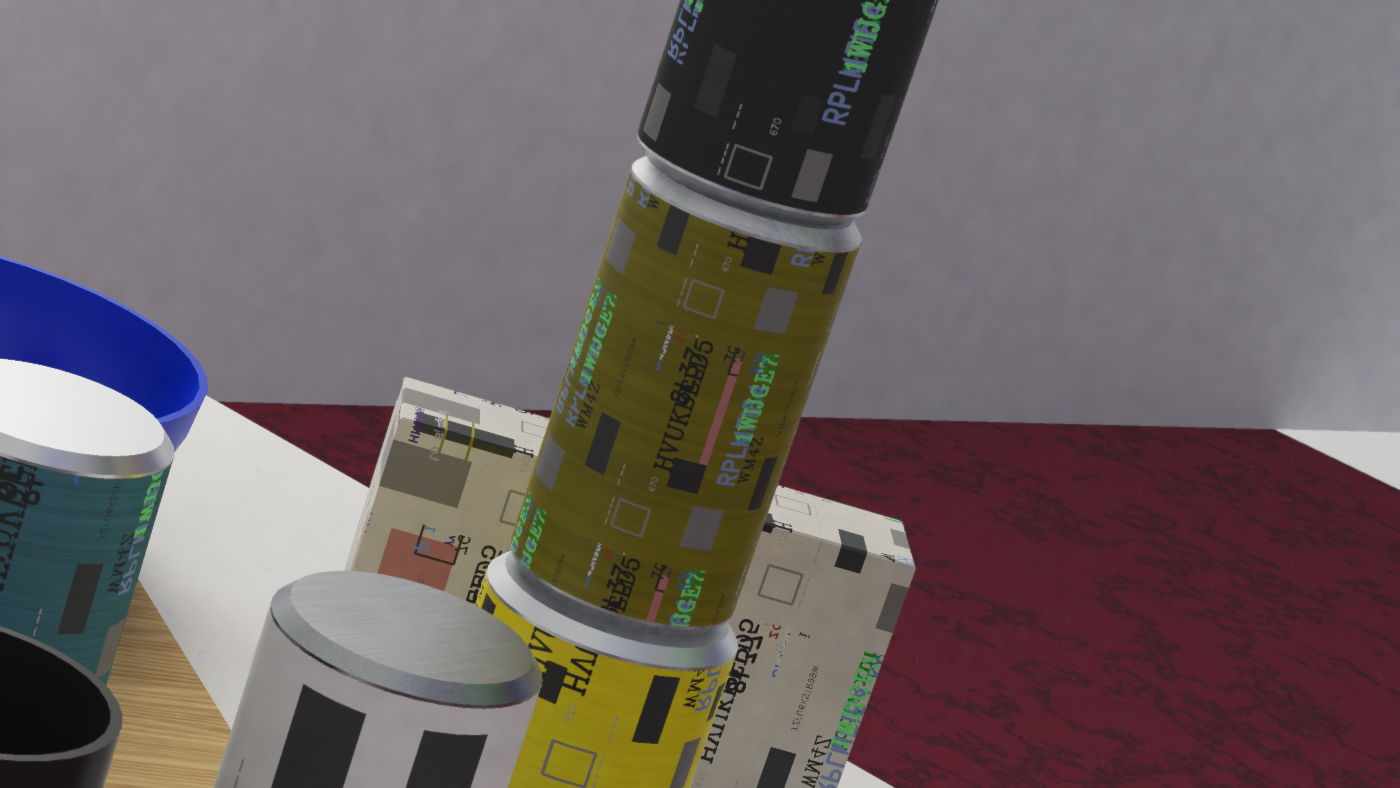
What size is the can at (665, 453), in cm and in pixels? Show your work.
Real size: about 12.1 cm
Opposite edges: (610, 623), (744, 210)
Apparent size = sqrt((744 - 610)^2 + (623 - 210)^2) = 434 px
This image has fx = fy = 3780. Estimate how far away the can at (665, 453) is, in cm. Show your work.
Distance from the camera = focal length * real size / apparent size = 3780 * 12.1 / 434 = 105.4 cm
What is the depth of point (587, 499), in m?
1.030
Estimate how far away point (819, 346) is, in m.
1.032
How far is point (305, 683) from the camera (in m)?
0.963
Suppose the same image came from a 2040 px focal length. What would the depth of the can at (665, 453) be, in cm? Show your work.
Distance from the camera = focal length * real size / apparent size = 2040 * 12.1 / 434 = 56.9 cm
